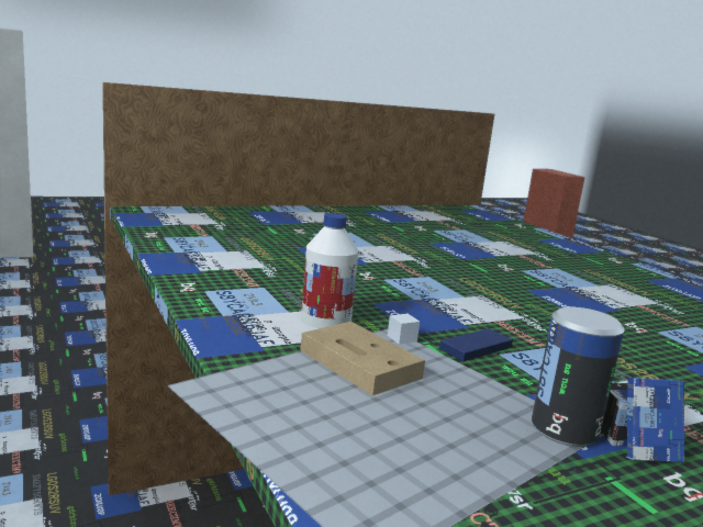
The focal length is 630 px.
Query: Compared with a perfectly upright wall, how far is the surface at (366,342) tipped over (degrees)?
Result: 88
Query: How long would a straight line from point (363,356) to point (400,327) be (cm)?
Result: 11.0
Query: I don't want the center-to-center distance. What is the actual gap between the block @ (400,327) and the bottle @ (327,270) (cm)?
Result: 5.6
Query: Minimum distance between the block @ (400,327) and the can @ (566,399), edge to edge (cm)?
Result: 20.1
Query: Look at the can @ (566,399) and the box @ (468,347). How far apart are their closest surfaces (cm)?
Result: 13.1
